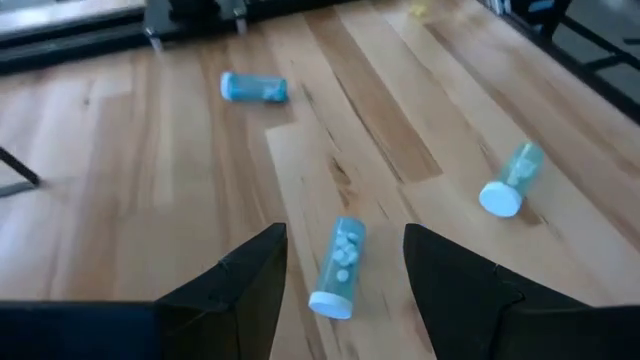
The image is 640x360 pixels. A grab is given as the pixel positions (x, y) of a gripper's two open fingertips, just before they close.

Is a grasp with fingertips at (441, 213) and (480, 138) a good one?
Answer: No

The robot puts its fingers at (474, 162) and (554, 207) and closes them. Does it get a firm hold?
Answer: Yes

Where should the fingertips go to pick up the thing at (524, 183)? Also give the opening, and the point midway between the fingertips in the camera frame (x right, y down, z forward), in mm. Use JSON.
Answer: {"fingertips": [[486, 168], [540, 197]], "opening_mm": 43, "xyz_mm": [147, 0, 249]}

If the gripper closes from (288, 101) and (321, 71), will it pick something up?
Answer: No

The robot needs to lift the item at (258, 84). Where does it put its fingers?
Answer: [[217, 90], [299, 96]]

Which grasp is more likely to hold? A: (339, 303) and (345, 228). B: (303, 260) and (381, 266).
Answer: B

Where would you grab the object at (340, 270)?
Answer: [[309, 262], [374, 275]]

